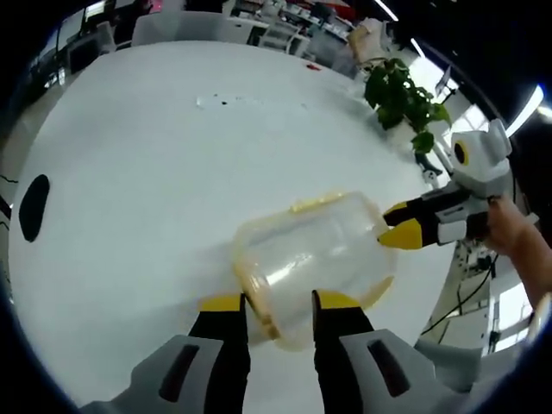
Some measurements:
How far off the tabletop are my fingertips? The tips are 70 mm up.
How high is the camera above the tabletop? The camera is at 194 mm.
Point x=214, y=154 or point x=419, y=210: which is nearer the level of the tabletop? Point x=214, y=154 is lower.
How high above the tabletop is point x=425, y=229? Its height is 127 mm.
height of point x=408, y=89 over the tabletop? It's 213 mm up.
